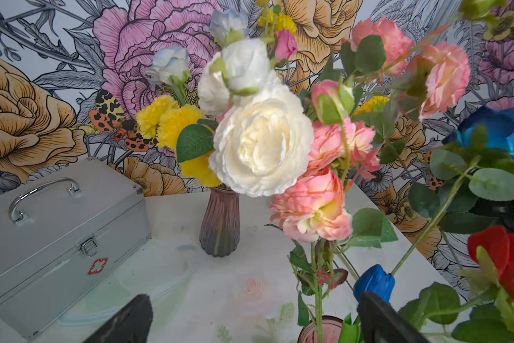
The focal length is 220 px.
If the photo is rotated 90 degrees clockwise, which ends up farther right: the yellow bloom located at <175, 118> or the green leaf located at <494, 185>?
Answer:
the yellow bloom
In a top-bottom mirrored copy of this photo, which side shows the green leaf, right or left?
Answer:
right
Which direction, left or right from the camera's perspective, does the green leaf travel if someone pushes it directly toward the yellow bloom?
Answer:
left
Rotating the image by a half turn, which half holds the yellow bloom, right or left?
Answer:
right
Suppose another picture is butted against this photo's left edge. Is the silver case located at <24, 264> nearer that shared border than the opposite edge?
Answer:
yes
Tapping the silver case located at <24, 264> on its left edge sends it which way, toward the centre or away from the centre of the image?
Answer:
toward the centre
